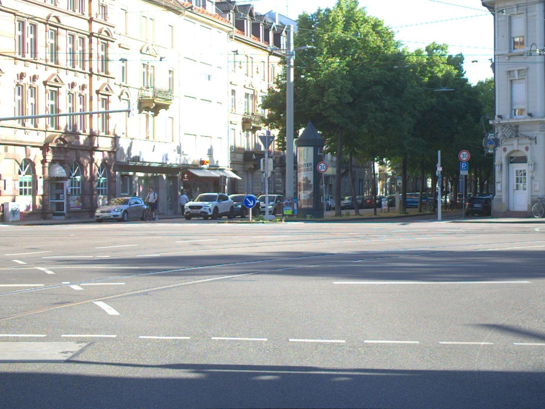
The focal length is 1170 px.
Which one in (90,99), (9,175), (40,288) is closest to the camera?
(40,288)

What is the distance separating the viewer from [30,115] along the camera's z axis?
58.3 m

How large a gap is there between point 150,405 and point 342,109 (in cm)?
6009

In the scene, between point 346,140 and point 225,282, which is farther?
point 346,140

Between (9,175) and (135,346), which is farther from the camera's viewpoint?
(9,175)

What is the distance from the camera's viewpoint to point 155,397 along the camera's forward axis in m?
8.07

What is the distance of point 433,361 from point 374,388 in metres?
1.51

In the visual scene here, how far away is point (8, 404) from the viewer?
7714 millimetres

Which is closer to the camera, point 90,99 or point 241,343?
point 241,343

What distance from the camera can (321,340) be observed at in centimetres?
1109

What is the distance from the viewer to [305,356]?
9.98 m

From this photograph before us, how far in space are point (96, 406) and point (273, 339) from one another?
11.1 ft

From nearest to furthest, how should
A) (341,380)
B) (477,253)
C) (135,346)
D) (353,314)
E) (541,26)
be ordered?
1. (341,380)
2. (135,346)
3. (353,314)
4. (477,253)
5. (541,26)

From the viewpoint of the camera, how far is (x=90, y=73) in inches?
2845

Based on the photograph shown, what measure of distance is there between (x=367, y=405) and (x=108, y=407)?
175 centimetres

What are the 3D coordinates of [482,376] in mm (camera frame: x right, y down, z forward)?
(1650, 1341, 9174)

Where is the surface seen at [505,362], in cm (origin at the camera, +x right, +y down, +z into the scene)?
(198, 134, 993)

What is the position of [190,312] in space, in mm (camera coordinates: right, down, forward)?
(-922, 1200, 13112)

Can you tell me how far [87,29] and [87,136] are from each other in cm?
650

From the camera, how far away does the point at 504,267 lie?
19853 millimetres

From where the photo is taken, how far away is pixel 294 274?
1831 cm

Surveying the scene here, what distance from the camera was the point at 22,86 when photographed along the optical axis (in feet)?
210

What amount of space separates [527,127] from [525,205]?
12.9 feet
